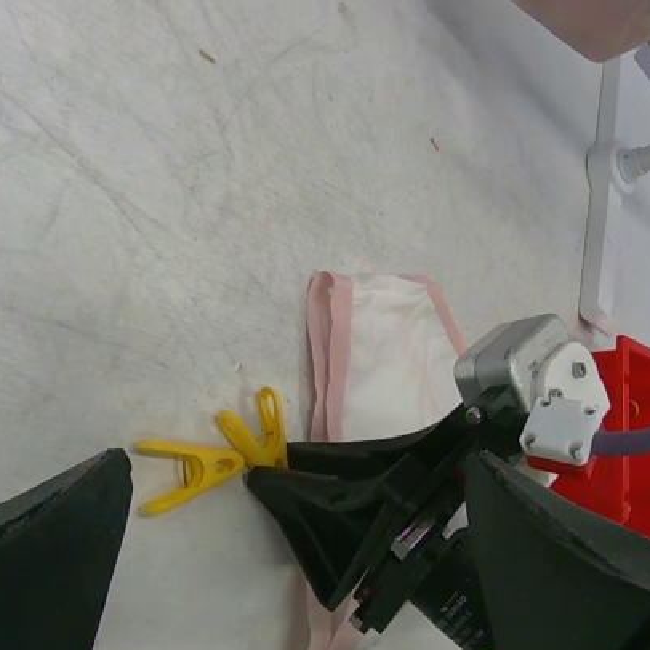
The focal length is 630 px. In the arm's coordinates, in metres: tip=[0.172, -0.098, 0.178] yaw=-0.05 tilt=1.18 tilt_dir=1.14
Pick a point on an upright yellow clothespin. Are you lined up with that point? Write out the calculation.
Upright yellow clothespin: pixel (252, 442)
Spot straight below the gripper: (57, 469)
Error right in the image ≈ 0.096 m
Error up in the image ≈ 0.016 m
Image right, in the arm's axes = (cos(yaw), sin(yaw)) = (cos(-0.05), sin(-0.05)) = (0.999, -0.050)
Image up, in the arm's axes = (-sin(yaw), cos(yaw)) = (0.050, 0.999)
Move = error right × image right + error up × image up = 0.096 × (0.999, -0.050) + 0.016 × (0.050, 0.999) = (0.097, 0.011) m
New position = tip + move = (0.172, -0.098) + (0.097, 0.011) = (0.269, -0.087) m
Length of the move = √(0.097² + 0.011²) = 0.098 m
Lined up (within 0.02 m)? 0.098 ≥ 0.02, so no
